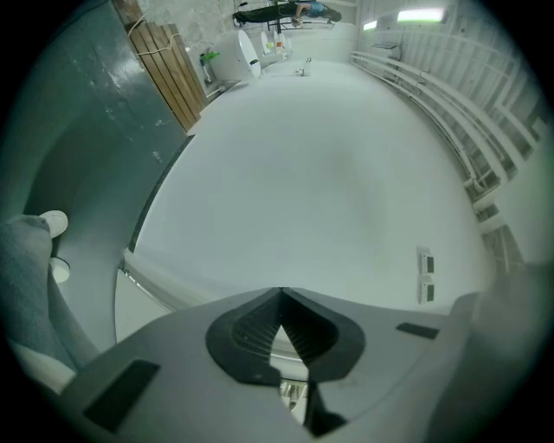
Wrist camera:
1. Give me the depth of point (301, 138). Use meters. Reply in plain English.
It's 0.684 m away.
2. Does the gap between the lens and point (164, 236) exceed 1 m?
no
3. What is the Euclidean distance between point (376, 210) and point (376, 258) (meters)? Reply in plain English.
The distance is about 0.207 m.
4. Quick one: depth of point (376, 258) (meters)? Reply in plain English.
The camera is 0.422 m from point (376, 258).
5. At what distance from the camera does point (363, 213) appear (meters)? Reply in plain English.
About 0.490 m from the camera.
6. In this picture, how far from the camera is point (197, 259) (meters)? Reply in plain English.
I'd estimate 0.495 m.
7. what is distance of point (376, 210) to the camera
Use meters. Reply in plain English.
The camera is 0.487 m from point (376, 210).
8. Tell me the distance from the camera to point (207, 128). Use meters. Reply in plain English.
0.878 m from the camera.
